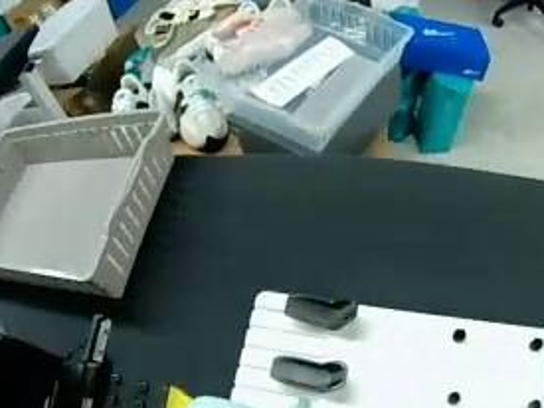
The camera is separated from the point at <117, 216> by 42.9 centimetres.
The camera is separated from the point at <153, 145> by 49.5 centimetres.
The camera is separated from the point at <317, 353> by 36.4 centimetres.
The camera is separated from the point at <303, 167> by 51.4 centimetres.
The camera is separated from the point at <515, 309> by 35.5 centimetres.
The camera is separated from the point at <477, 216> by 42.8 centimetres.
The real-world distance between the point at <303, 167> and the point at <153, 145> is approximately 18.6 centimetres.
